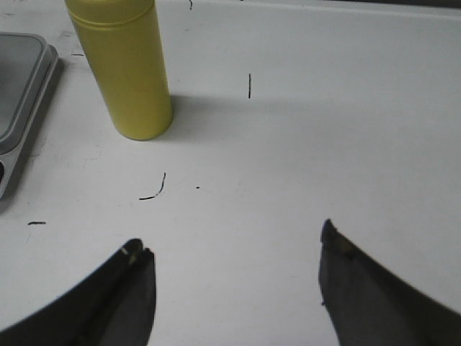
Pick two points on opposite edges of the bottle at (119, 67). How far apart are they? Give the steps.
Actual size ~ 5.9 cm
Edge pixels: (92, 72), (163, 61)
Apparent size = sqrt((163 - 92)**2 + (72 - 61)**2) = 72 px
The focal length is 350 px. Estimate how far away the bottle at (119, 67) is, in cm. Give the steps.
Depth = focal length * actual size / apparent size = 350 * 5.9 / 72 = 28.7 cm
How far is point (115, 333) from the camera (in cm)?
8.4
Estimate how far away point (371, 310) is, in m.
0.08
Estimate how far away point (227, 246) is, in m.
0.32
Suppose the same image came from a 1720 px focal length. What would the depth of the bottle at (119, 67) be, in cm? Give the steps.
Depth = focal length * actual size / apparent size = 1720 * 5.9 / 72 = 140.9 cm
